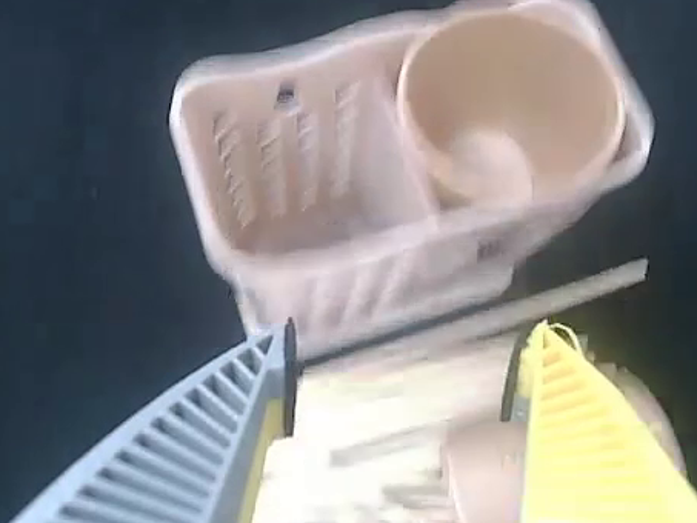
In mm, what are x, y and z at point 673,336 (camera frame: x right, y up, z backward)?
(174, -40, -376)

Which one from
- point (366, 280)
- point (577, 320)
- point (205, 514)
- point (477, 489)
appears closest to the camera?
point (205, 514)

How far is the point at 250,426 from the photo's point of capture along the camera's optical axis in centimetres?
10.5

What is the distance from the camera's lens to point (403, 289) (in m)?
0.310

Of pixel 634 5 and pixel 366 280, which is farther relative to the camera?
pixel 634 5

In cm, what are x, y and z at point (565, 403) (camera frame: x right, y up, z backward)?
(3.2, -2.1, -10.5)

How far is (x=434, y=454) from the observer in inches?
13.77

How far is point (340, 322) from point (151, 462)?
0.244m

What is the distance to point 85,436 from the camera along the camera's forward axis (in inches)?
13.57

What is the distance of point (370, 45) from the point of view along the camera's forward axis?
0.865ft

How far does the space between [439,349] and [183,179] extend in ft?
0.543

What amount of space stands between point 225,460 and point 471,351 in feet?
0.925

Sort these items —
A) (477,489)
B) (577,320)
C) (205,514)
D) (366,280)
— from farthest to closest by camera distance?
(577,320) → (477,489) → (366,280) → (205,514)

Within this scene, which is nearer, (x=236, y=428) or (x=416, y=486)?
(x=236, y=428)

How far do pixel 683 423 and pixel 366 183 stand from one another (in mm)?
204

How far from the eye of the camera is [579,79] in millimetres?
266

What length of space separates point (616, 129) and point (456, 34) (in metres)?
0.070

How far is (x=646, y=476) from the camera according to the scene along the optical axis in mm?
90

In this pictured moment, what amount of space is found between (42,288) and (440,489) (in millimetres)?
223

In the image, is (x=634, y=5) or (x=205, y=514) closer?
(x=205, y=514)

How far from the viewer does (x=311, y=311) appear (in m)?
0.298

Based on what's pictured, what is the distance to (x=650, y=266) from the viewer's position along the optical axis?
1.269 ft

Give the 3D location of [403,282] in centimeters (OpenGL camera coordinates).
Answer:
(2.3, -0.9, -29.6)
